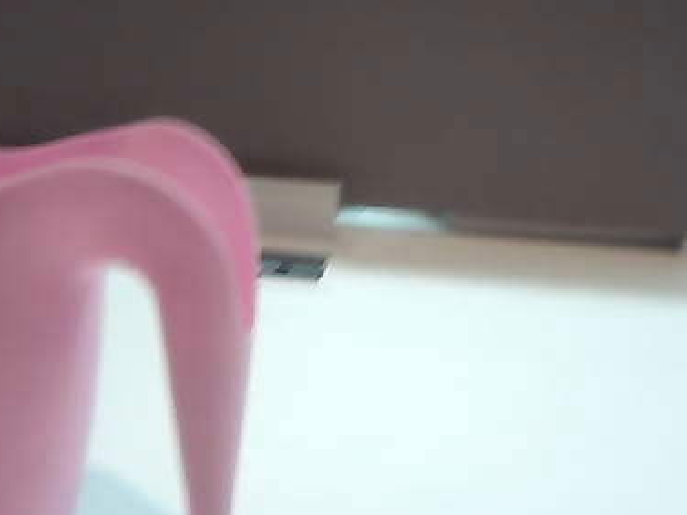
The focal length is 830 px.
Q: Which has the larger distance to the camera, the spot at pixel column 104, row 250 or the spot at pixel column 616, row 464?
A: spot at pixel column 616, row 464
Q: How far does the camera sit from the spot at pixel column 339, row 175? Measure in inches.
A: 30.8
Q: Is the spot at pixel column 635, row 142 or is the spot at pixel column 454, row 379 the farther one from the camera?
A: spot at pixel column 635, row 142
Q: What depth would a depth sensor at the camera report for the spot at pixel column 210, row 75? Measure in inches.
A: 29.7
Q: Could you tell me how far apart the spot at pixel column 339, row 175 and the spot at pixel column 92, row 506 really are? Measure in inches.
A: 17.1
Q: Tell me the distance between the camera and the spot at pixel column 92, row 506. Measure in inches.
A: 16.5
